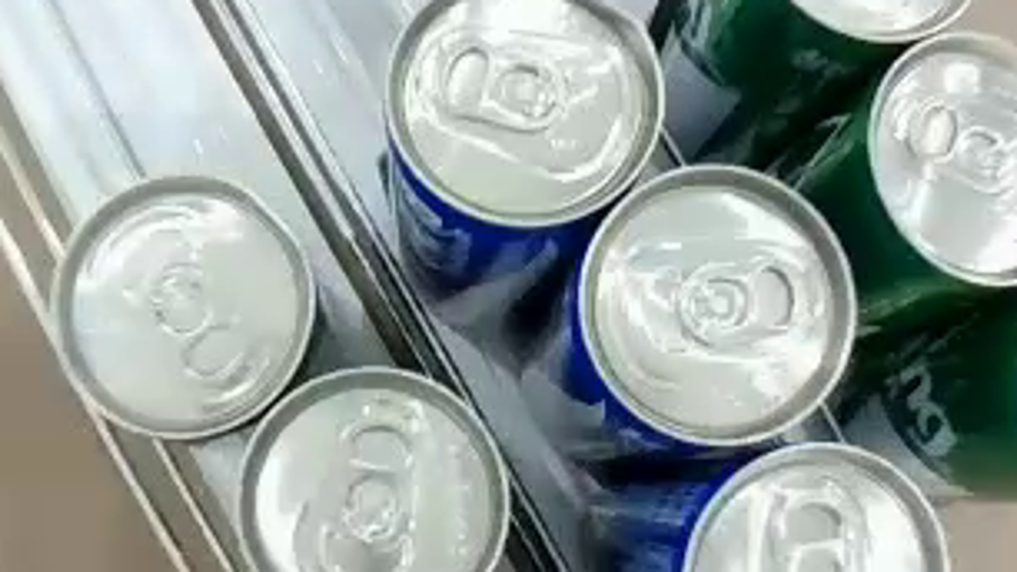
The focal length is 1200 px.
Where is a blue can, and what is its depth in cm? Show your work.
Pixel: (523, 84)
Endpoints: (390, 129), (659, 129)
Span in the image = 659 − 390 = 269 px
Physical span ≈ 5.0 cm
Distance from the camera = focal length × physical span ÷ span in the image = 1200 × 5.0 ÷ 269 = 22.3 cm
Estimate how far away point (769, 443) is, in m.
0.212
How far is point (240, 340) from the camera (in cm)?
22.6
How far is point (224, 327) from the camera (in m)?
0.226
